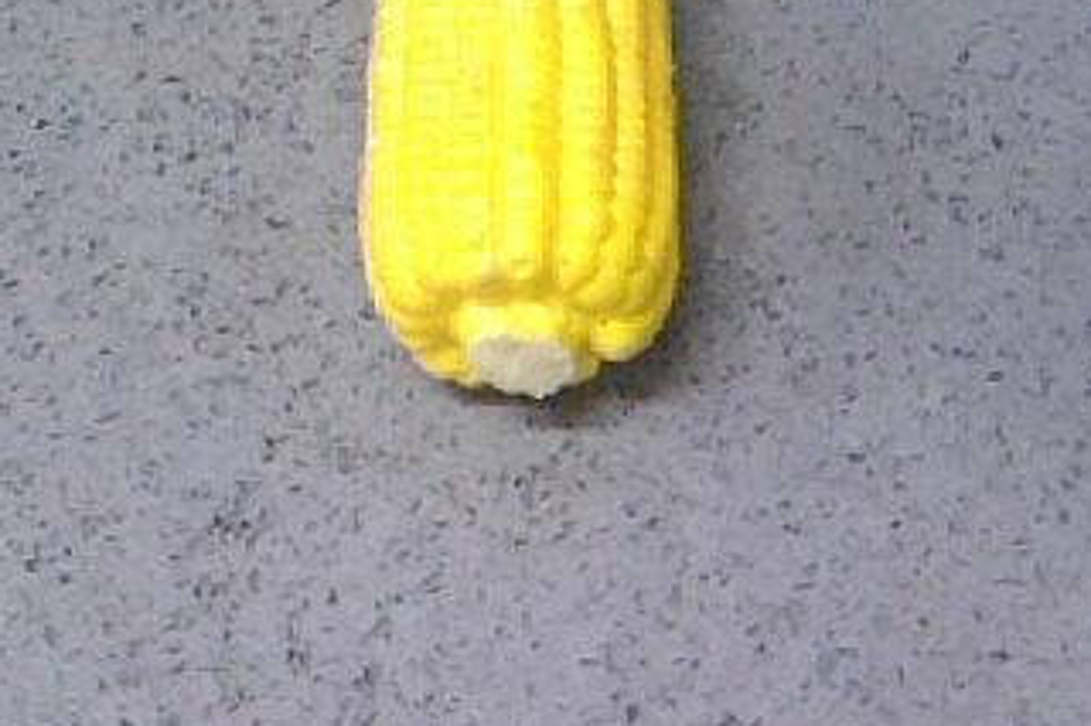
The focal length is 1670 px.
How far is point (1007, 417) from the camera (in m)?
0.289
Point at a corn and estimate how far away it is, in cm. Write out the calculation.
Pixel: (526, 144)
Opposite edges: (373, 80), (669, 80)
Apparent size = 669 - 373 = 296 px
True size: about 4.8 cm
Distance = focal length * true size / apparent size = 1670 * 4.8 / 296 = 27.1 cm
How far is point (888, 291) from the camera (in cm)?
30.0
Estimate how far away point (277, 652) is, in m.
0.263
